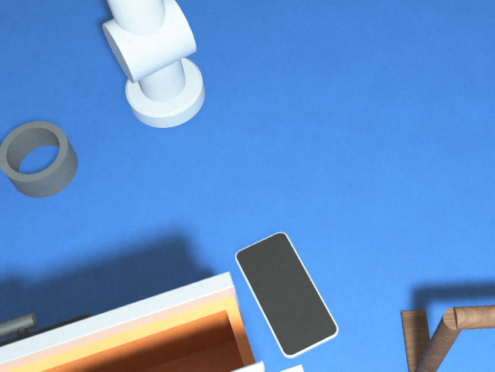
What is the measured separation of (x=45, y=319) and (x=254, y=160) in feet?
1.16

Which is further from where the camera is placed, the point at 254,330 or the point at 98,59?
the point at 98,59

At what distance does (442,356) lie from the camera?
71.4 centimetres

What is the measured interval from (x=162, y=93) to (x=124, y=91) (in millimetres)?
103

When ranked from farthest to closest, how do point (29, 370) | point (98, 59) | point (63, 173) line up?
point (98, 59)
point (63, 173)
point (29, 370)

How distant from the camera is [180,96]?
101.8 cm

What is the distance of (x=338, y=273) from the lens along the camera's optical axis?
35.65 inches

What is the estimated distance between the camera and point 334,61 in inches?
42.10

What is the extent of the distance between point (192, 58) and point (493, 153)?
469 mm

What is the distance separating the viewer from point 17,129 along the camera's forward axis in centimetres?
99.8

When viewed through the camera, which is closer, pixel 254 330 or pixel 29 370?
pixel 29 370

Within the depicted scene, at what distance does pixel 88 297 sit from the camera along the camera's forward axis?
0.92 m

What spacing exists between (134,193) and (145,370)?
474 mm

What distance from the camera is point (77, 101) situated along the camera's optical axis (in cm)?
107.4

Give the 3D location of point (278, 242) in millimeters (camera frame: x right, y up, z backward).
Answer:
(41, -75, -924)

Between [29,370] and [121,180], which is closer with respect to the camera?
[29,370]

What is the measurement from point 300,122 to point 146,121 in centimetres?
22.6

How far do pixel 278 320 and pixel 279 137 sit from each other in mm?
275

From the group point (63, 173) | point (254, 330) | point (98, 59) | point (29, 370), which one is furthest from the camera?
point (98, 59)

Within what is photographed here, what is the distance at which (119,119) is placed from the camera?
1.05m

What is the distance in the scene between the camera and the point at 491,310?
24.80 inches

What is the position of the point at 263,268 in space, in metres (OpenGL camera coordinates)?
(0.021, -0.107, -0.908)

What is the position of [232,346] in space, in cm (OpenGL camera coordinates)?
(-1.2, -12.4, -54.2)
